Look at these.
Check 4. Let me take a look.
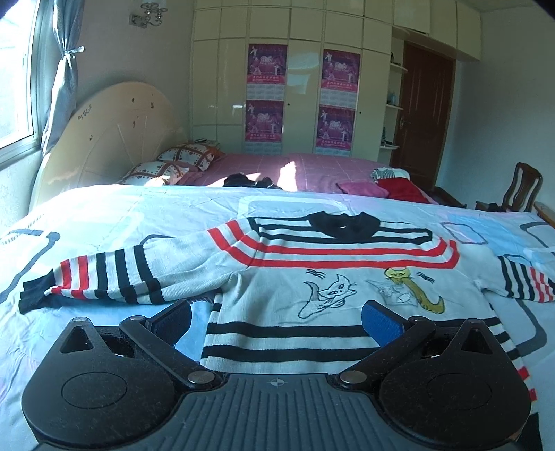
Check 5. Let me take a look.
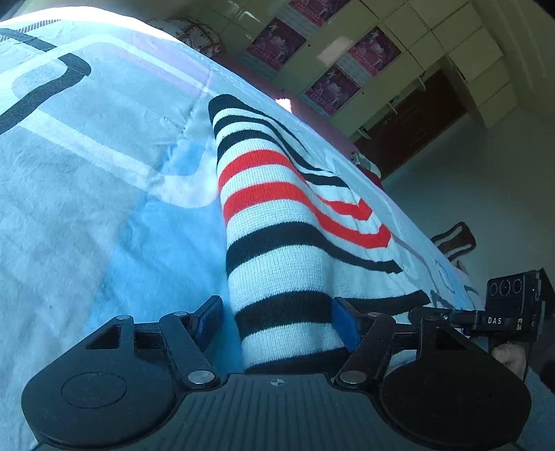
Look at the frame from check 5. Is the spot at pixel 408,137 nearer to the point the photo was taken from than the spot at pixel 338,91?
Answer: no
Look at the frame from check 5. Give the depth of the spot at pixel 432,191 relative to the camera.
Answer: 3.05 metres
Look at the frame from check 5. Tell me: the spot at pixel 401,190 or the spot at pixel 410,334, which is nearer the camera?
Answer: the spot at pixel 410,334
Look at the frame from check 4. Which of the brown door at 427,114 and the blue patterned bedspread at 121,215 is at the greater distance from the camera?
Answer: the brown door
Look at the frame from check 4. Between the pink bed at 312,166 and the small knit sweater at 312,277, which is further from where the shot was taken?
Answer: the pink bed
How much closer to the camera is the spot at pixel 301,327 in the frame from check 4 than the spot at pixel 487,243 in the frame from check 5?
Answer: 1.86 metres
